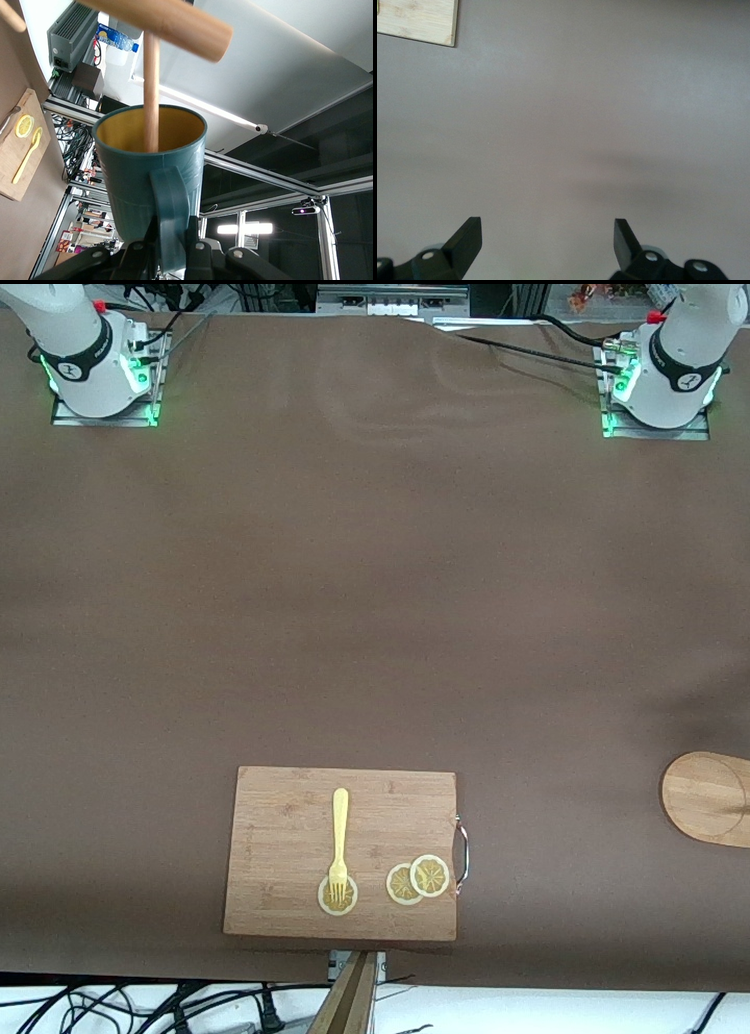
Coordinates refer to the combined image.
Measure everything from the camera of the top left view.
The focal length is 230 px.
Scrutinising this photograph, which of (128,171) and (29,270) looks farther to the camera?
(29,270)

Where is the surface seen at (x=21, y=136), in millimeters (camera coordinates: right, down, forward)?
(-417, -16, 561)

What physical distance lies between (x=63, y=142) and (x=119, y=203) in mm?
1104

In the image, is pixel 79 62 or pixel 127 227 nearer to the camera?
pixel 127 227

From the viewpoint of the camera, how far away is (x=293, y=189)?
43.47 inches

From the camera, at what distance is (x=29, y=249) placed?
1.137m

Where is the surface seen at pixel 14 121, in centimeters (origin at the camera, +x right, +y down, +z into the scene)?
(-40.6, -4.9, 52.2)

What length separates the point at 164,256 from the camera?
0.132m

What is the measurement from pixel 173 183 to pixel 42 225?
147.8cm

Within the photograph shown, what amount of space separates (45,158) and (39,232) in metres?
0.608

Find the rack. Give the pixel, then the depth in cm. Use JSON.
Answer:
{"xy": [152, 87], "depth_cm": 14.3}

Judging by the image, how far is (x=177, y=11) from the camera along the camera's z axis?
0.123 meters

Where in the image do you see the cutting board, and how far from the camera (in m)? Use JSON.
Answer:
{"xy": [20, 145], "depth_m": 0.587}

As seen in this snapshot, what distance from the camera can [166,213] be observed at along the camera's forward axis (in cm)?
12.0

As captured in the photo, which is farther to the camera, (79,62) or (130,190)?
(79,62)

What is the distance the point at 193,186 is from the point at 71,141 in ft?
4.137

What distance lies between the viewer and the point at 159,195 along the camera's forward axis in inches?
4.73

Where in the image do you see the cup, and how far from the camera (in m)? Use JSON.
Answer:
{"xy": [149, 175], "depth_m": 0.130}

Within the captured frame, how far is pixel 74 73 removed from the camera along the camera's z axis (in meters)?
0.749

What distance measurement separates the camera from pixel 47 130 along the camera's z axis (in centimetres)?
76.9
